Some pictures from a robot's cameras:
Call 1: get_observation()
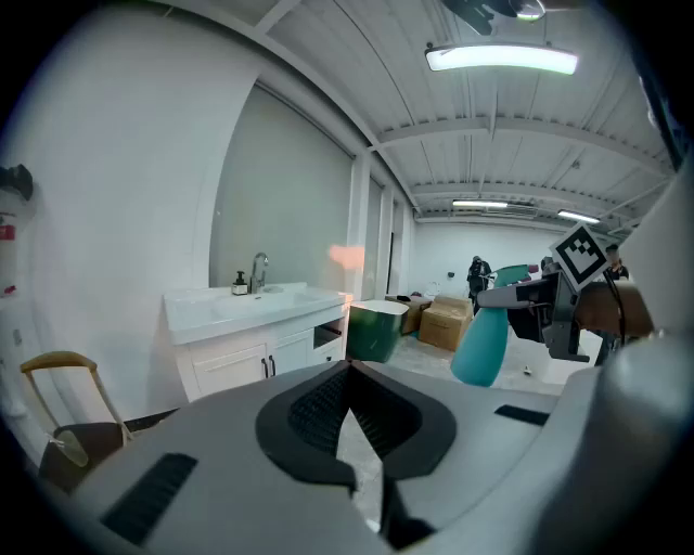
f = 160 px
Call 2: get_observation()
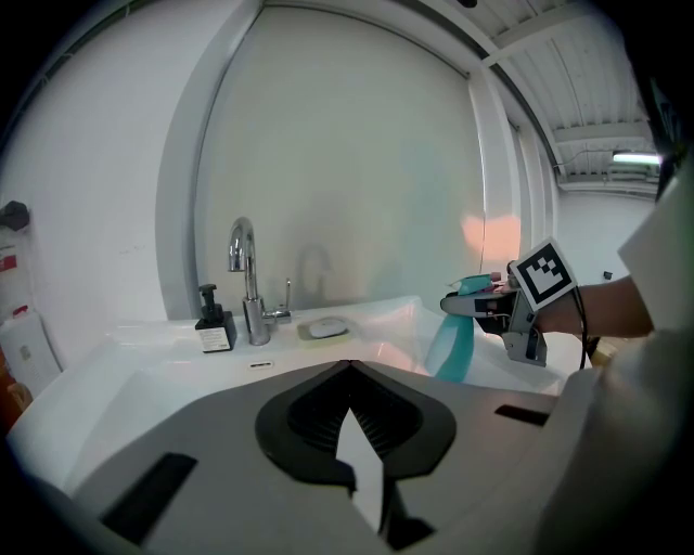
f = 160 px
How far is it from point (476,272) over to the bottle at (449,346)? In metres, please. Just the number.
1.01
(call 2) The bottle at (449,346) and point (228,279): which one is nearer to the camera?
bottle at (449,346)
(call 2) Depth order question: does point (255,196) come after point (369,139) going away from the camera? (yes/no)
No
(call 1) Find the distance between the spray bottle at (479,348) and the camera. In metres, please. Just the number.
0.20
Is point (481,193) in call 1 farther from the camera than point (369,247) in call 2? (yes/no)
Yes
